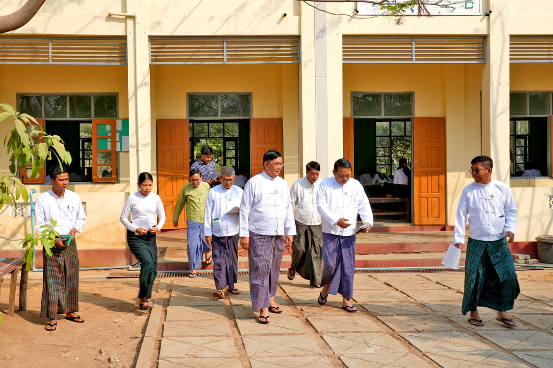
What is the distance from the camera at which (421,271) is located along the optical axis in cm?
868

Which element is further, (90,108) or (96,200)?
(90,108)

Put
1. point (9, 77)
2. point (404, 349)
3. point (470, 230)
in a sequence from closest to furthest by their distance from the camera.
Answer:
point (404, 349) → point (470, 230) → point (9, 77)

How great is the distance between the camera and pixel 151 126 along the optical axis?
1102 cm

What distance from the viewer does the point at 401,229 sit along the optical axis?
36.4 ft

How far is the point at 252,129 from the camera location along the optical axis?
11.3 meters

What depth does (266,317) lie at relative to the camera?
18.6 ft

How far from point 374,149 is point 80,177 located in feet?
30.1

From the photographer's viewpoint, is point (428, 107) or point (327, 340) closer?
point (327, 340)

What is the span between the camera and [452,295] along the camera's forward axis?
696 centimetres

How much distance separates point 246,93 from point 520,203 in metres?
5.26

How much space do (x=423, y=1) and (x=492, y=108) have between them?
2.03 meters

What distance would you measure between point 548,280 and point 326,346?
450cm

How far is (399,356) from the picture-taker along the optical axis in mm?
4587

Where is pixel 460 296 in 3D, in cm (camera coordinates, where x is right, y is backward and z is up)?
(212, -687, -131)

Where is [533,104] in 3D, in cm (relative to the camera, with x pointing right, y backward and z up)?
(501, -1161, 155)

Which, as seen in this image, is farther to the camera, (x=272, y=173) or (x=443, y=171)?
(x=443, y=171)

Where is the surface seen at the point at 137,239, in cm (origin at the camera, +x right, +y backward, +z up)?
(-148, -635, -60)

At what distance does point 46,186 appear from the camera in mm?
9983

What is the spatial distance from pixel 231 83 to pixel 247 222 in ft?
19.2

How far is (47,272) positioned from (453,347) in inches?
148

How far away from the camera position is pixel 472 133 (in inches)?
448

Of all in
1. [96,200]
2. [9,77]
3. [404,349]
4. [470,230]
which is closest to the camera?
[404,349]
